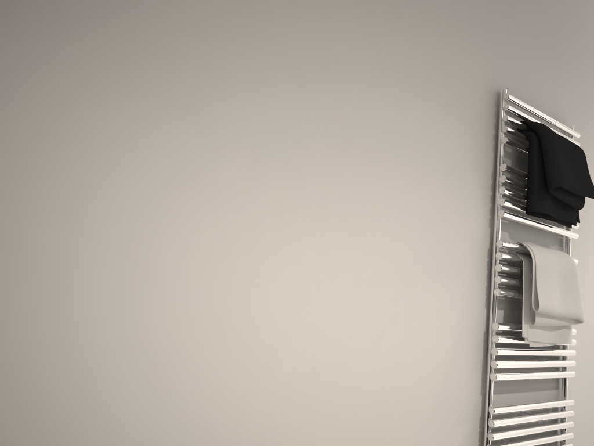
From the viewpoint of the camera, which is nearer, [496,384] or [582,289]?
[496,384]

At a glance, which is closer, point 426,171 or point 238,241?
point 238,241

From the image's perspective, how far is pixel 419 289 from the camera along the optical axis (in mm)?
1318

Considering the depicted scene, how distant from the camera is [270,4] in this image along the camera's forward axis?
1079 mm

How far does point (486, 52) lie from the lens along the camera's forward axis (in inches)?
61.9

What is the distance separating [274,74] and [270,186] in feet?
0.77

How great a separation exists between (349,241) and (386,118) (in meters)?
0.33

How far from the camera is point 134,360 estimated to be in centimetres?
86

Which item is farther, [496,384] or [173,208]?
[496,384]

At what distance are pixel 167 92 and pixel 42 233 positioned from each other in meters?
0.32

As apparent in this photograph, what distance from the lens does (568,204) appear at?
1.62 metres

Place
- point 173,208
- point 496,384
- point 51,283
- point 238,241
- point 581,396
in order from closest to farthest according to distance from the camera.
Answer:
point 51,283 < point 173,208 < point 238,241 < point 496,384 < point 581,396

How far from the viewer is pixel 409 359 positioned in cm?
128

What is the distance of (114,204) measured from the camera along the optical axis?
2.81 ft

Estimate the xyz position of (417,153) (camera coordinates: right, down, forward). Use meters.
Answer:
(0.31, -0.14, 1.34)

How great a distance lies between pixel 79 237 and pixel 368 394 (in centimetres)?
74

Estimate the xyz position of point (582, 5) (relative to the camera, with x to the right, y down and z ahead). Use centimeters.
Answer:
(111, -78, 200)

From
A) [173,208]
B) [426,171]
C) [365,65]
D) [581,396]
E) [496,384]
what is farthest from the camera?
[581,396]

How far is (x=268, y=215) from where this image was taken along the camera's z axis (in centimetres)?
105

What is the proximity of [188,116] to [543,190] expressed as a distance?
112 centimetres

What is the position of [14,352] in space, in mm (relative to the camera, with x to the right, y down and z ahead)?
(-415, 215, 756)

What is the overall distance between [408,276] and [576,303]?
68 cm

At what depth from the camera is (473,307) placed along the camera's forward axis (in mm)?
1455
